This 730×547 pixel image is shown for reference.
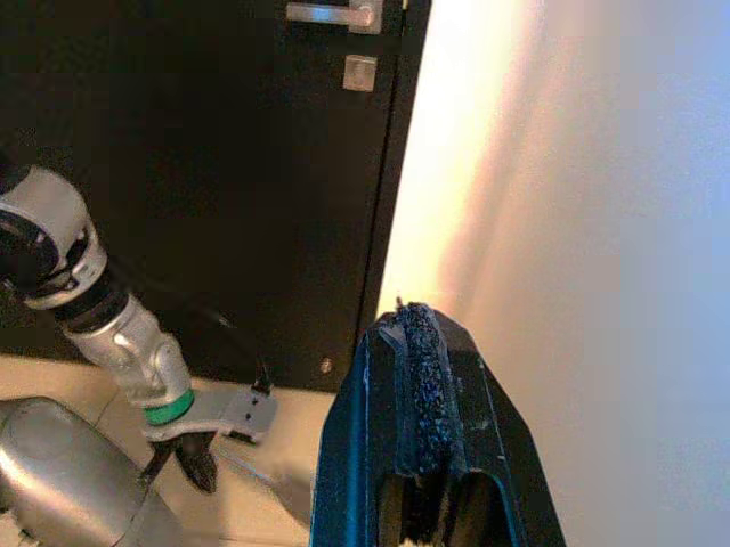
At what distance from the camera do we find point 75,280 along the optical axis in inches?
13.24

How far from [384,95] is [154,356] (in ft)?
1.938

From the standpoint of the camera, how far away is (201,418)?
0.425 metres

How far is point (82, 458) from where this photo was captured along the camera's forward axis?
35.7cm

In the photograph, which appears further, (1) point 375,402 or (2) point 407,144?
(2) point 407,144

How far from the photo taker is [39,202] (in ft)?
0.983

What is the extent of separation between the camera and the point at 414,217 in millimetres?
893

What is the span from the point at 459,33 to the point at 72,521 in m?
0.777

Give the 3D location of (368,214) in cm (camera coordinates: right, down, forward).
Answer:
(0.6, -9.9, 90.2)

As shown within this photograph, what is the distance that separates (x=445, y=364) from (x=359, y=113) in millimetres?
787

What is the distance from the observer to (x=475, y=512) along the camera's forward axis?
6.7 cm

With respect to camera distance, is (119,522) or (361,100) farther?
(361,100)

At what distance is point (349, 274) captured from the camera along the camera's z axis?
95.9 cm

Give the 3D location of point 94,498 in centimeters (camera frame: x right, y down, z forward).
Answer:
(-21.3, 18.3, 35.8)

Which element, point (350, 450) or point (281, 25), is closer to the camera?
point (350, 450)

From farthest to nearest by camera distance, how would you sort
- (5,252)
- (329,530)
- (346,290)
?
(346,290) > (5,252) > (329,530)

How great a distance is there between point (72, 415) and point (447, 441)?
39.1 cm

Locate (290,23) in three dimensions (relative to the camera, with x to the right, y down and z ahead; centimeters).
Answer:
(-12.1, -38.8, 73.6)

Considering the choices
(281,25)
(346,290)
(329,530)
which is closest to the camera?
(329,530)

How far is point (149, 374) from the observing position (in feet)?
1.295

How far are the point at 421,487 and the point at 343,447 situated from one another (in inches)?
0.50

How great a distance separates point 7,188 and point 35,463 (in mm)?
200

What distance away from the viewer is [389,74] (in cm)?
78.1
